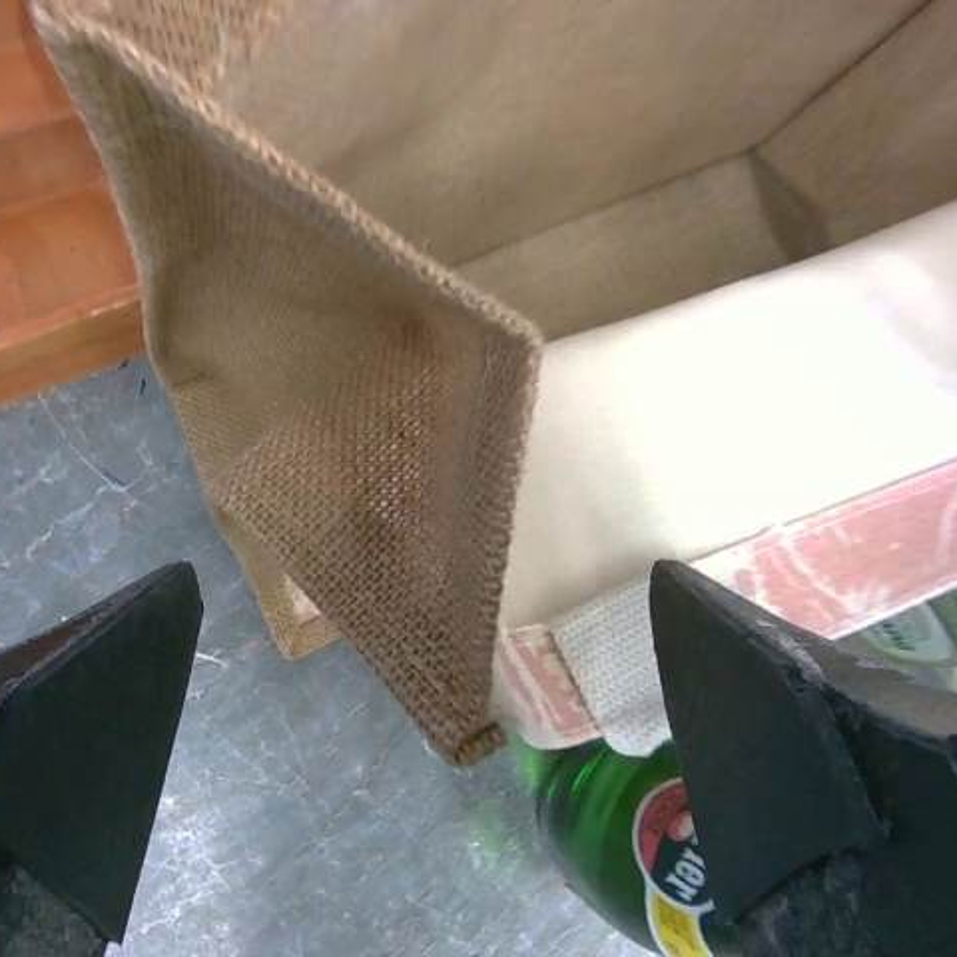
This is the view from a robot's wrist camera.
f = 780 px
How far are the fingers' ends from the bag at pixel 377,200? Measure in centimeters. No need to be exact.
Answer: 18 cm away.
